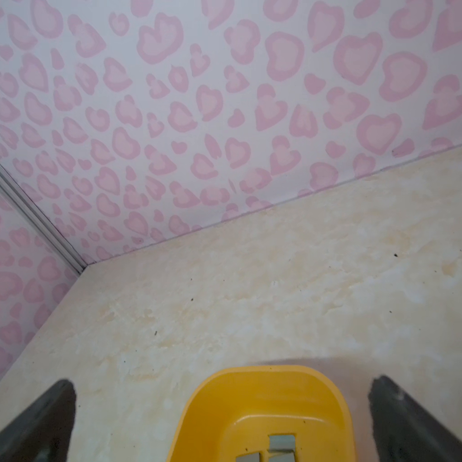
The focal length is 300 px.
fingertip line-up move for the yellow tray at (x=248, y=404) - right by 1 in, then down by 9 in
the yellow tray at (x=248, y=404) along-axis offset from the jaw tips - 6 in
